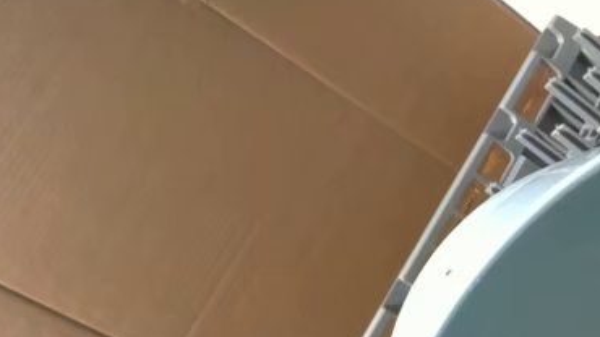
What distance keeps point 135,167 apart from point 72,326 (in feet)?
0.62

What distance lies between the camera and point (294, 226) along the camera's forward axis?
0.64 m

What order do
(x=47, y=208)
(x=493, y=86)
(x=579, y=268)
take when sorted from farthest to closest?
(x=493, y=86) → (x=47, y=208) → (x=579, y=268)

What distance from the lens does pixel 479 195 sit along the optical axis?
476 mm

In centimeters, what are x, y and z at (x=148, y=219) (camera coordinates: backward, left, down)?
(-62.0, 16.7, 5.8)

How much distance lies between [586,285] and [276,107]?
0.54m

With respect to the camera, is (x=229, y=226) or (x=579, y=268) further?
(x=229, y=226)

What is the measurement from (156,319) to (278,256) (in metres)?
0.15

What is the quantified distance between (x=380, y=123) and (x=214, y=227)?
0.766ft

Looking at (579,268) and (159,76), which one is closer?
(579,268)

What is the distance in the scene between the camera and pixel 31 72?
1.980 feet

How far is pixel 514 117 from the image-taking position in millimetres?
475

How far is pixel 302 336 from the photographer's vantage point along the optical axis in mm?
643

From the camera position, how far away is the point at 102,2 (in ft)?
2.00

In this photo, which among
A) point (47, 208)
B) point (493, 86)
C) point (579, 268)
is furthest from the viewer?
point (493, 86)

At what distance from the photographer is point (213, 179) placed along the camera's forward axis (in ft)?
2.06

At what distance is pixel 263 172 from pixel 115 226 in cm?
17.2

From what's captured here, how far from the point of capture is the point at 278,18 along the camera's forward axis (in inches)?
24.89

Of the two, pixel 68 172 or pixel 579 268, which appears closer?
pixel 579 268

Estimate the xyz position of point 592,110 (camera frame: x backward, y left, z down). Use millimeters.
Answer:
(-433, -257, -51)

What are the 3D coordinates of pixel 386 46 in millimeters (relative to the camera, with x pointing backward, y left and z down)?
(-649, -108, -151)

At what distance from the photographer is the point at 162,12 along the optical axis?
2.025 ft

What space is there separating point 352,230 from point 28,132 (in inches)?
14.58
